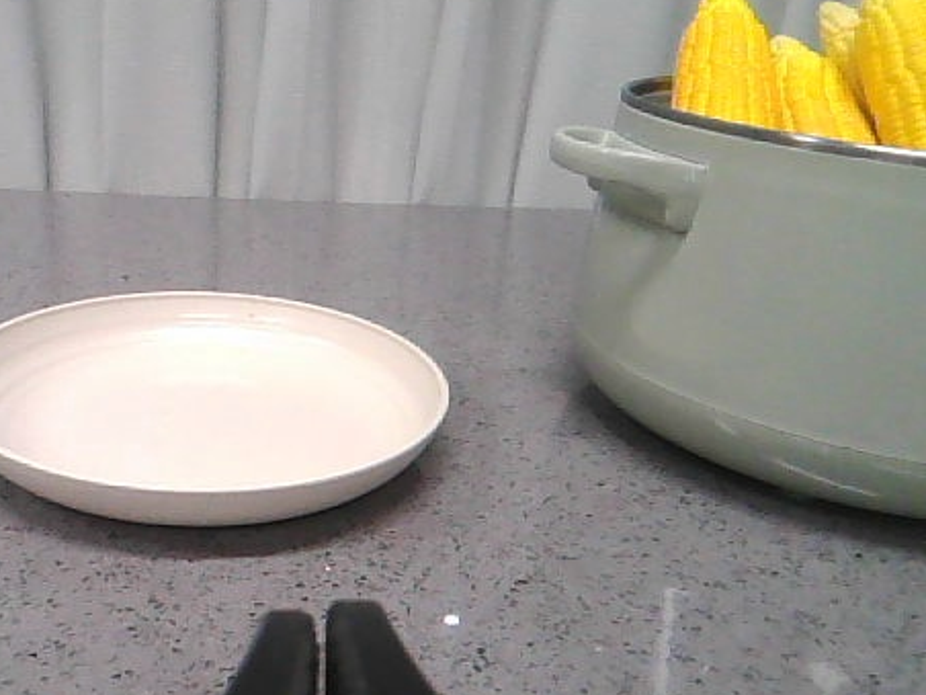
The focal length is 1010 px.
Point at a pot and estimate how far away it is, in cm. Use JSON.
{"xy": [785, 302], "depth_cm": 34.9}
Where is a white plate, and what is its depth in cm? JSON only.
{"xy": [177, 409], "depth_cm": 42.3}
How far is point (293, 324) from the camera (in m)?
0.483
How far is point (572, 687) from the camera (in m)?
0.286
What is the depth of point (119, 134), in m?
0.784
